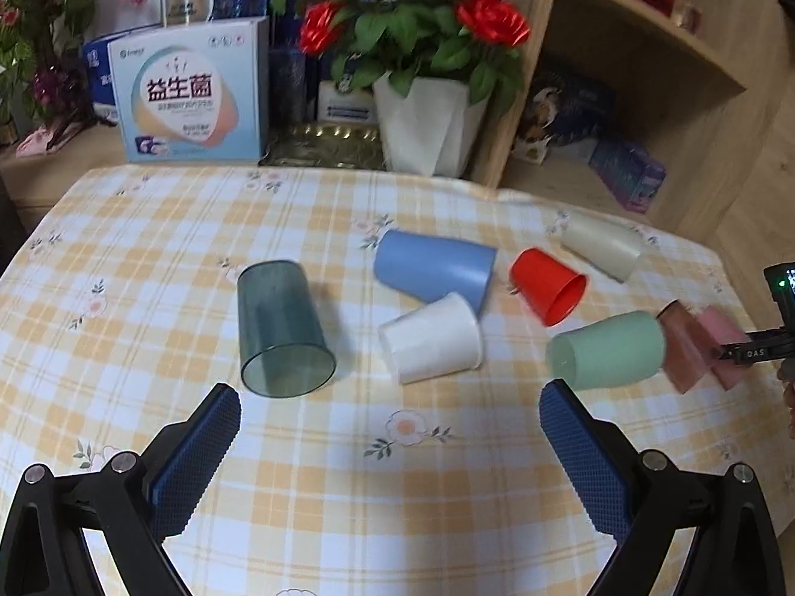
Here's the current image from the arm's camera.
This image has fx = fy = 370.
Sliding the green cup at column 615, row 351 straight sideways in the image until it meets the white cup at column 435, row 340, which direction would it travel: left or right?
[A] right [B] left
B

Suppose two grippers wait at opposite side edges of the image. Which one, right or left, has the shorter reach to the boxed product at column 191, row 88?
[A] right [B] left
B

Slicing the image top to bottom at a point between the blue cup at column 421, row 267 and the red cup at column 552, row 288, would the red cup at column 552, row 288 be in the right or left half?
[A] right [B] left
A

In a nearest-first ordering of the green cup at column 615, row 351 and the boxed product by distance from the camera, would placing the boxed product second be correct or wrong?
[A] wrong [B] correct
B

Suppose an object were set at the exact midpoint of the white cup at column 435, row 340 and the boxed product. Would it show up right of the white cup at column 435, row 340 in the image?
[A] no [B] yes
A

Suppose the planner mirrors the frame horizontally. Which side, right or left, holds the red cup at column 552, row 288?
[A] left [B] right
A

